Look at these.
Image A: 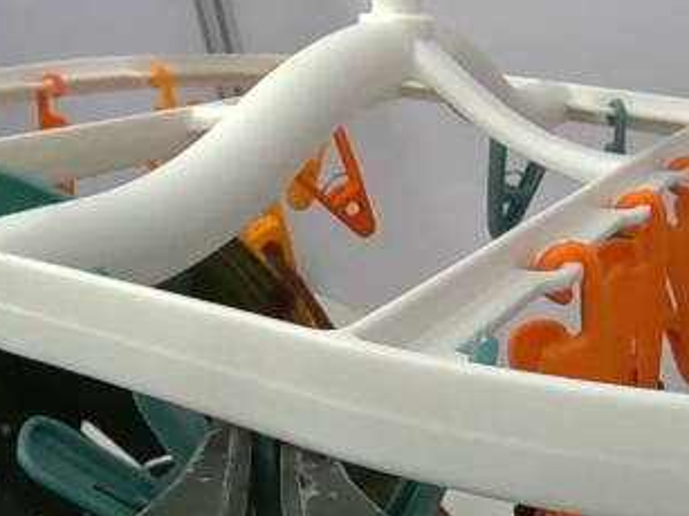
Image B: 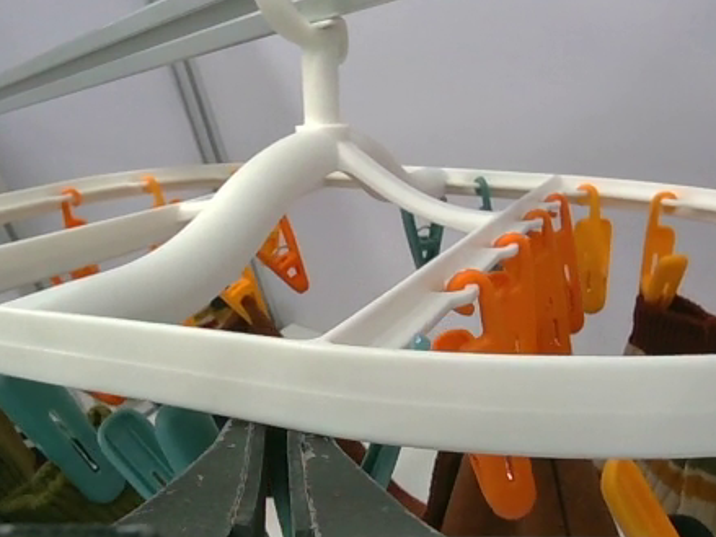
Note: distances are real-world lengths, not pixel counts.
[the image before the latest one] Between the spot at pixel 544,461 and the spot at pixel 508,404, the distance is 0.8 cm.
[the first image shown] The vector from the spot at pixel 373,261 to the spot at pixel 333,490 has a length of 83.6 cm.
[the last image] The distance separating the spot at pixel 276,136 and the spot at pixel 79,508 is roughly 72.6 cm.
